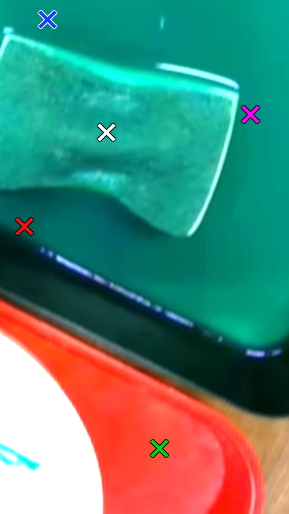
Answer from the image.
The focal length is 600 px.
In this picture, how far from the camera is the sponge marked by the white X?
21.3 centimeters
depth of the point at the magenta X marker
23.6 centimeters
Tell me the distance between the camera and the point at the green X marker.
29.0 centimeters
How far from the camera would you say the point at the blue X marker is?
22.2 centimeters
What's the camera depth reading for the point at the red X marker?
25.1 centimeters
